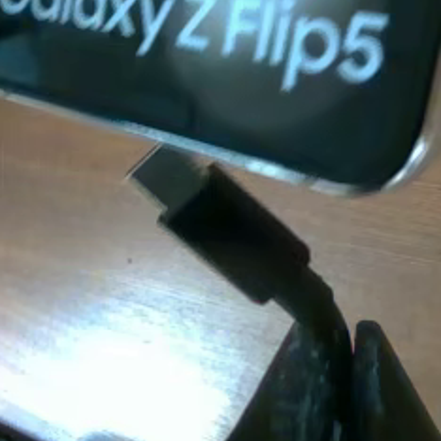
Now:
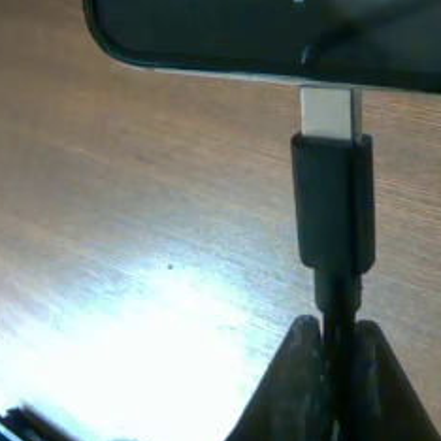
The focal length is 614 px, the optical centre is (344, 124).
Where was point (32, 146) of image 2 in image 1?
out of view
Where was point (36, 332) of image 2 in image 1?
[2, 344]
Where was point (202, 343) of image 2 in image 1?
[163, 328]
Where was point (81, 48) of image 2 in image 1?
hidden
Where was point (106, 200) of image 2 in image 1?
[65, 209]
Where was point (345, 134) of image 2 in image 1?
moved
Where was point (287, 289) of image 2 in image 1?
hidden
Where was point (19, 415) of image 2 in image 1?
out of view
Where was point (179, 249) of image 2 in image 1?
[137, 244]
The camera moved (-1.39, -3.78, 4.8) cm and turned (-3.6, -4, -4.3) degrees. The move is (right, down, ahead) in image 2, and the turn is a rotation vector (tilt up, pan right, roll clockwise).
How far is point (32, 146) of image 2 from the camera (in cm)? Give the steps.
Match in image 1: out of view, so can't triangulate
Estimated depth: about 52.9 cm
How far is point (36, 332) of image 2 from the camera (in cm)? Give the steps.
Match in image 1: (2, 344)
Lens distortion: small
With the camera's turn undone = (2, 344) rotated by (3.6, 4, 4.3) degrees = (49, 271)
Disparity in y = 271 - 332 = -61 px
Pixels from centre = 271 - 124 = 147 px
Depth = (focal length * move down - pixels from centre * move ahead) / disparity = (614 * (-3.78) - 147 * 4.8) / (-61) = (-2320.92 - 705.6) / (-61) = -3026.52 / (-61) = 49.6 cm
